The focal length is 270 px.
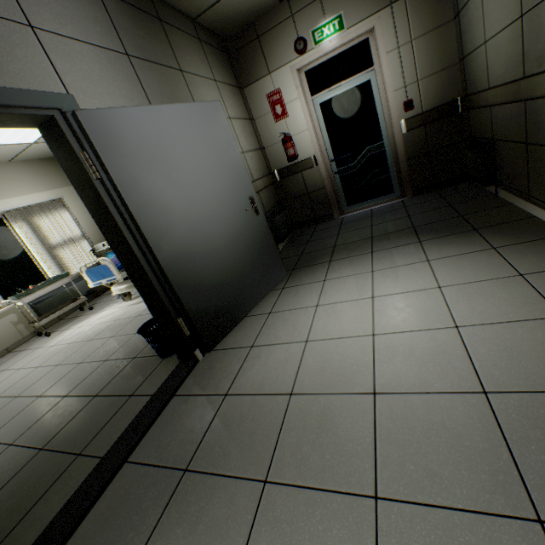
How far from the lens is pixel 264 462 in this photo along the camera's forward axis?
1.37 metres

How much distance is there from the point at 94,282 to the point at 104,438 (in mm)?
3489

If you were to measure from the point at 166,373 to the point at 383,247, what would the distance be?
2654 millimetres

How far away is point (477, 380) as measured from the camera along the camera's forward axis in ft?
4.44

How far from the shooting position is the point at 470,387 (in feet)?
4.37

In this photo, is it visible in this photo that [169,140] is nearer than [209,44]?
Yes

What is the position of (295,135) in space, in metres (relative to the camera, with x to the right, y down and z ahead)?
(0.39, -2.36, 4.70)

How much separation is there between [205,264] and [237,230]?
0.55 m

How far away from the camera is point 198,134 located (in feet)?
8.26

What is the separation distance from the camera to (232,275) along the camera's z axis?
271 cm

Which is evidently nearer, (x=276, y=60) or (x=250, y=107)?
(x=276, y=60)

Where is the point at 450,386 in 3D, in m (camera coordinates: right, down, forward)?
(0.90, 0.57, 1.38)

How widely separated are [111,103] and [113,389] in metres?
2.47

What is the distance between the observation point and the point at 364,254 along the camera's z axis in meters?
3.21

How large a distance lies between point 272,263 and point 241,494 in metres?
2.27

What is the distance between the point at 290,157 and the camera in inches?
185

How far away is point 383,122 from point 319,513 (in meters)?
4.95

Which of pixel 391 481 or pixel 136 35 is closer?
pixel 391 481

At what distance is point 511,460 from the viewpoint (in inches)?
40.5

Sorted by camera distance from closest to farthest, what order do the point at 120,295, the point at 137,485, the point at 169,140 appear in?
the point at 137,485
the point at 169,140
the point at 120,295

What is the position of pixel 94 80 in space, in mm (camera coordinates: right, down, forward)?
(-1341, -1451, 2059)

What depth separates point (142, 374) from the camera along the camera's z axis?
2.59 m

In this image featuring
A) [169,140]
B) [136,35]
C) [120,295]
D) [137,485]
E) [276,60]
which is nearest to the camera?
[137,485]
